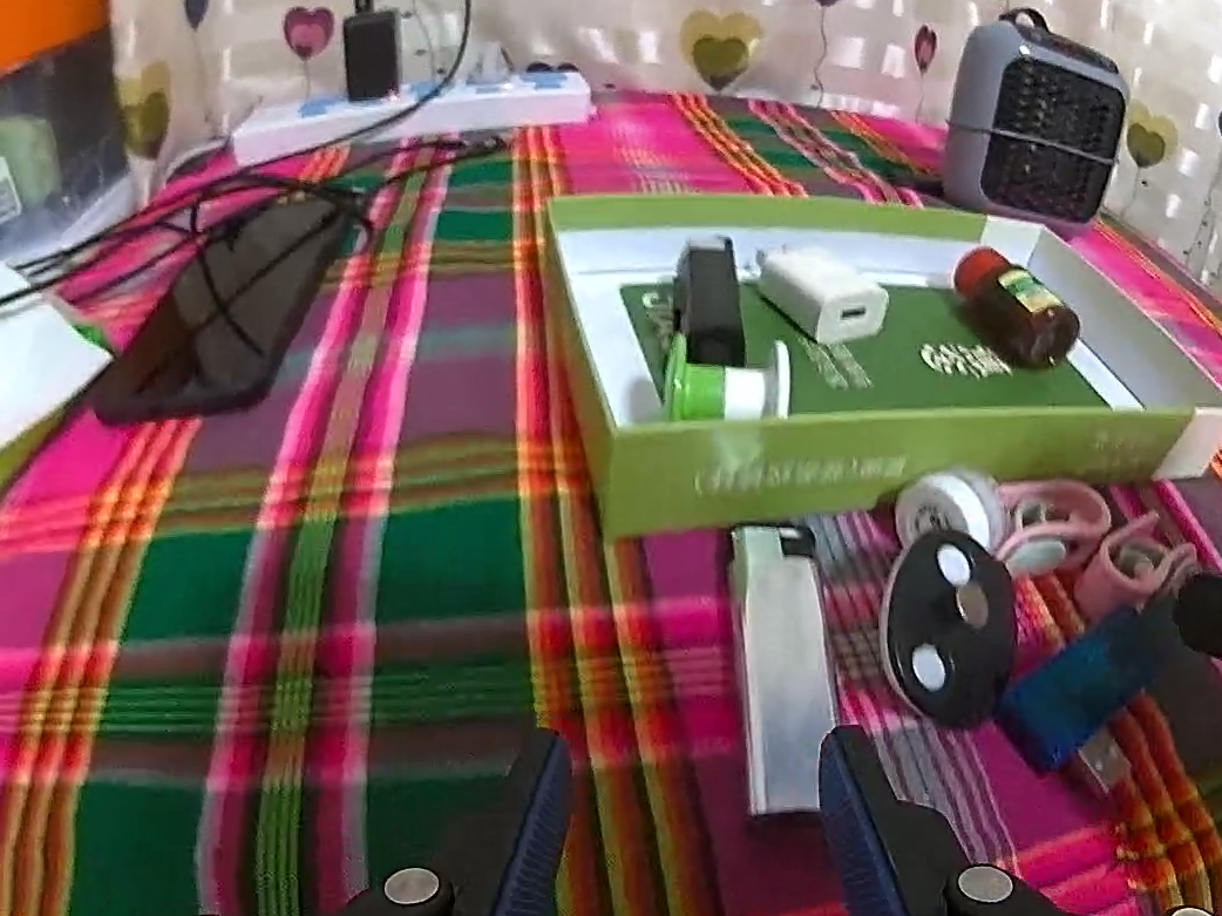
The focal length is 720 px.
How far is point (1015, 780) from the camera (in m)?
0.148
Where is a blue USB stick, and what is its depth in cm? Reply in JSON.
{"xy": [1072, 690], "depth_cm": 14.9}
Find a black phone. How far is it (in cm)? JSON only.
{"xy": [222, 326], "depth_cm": 22.1}
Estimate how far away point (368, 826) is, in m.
0.127
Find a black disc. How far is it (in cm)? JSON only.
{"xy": [948, 630], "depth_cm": 15.3}
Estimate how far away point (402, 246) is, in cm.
27.9
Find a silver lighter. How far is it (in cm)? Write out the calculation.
Position in the image: (779, 666)
Opposite edges: (740, 672), (830, 665)
Size in pixels = √((830 - 740)² + (672 - 665)²) = 90 px
True size ≈ 2.0 cm
Distance = focal length × true size / size in pixels = 720 × 2.0 / 90 = 16.0 cm
